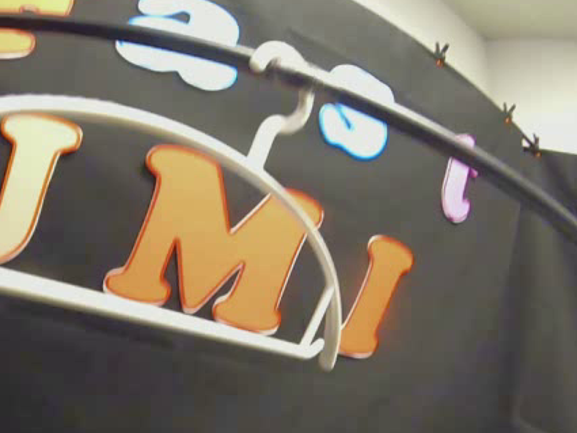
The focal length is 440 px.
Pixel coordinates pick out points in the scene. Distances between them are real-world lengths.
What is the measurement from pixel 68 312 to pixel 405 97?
93.0cm

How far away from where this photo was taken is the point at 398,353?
89.2cm

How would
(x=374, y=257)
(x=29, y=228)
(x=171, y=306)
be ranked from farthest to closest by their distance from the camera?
(x=374, y=257)
(x=171, y=306)
(x=29, y=228)

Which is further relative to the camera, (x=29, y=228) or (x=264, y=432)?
(x=264, y=432)

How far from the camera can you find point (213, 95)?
744mm

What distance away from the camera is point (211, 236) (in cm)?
73.2

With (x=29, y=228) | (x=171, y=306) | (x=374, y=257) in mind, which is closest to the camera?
(x=29, y=228)

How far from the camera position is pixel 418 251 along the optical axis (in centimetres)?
92.4

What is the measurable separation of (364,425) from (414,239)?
18.42 inches

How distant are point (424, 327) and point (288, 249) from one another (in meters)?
0.371

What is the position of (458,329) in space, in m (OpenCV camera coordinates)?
(0.400, 0.242, 0.904)

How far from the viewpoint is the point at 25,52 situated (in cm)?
57.2

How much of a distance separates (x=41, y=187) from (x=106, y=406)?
0.457 meters

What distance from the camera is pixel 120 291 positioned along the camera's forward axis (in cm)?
65.1

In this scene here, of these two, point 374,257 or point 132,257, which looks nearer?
point 132,257

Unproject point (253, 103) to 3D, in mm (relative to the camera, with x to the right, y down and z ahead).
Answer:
(-48, -235, 786)

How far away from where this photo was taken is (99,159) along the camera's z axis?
0.633 meters

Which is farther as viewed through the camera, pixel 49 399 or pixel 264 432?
pixel 264 432

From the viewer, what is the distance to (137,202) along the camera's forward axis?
66.5 cm

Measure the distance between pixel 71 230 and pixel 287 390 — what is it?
552 mm

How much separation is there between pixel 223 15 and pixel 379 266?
63.1 centimetres

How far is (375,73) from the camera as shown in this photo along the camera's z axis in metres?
0.972

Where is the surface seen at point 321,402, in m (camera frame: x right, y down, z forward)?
(0.094, 0.434, 0.861)
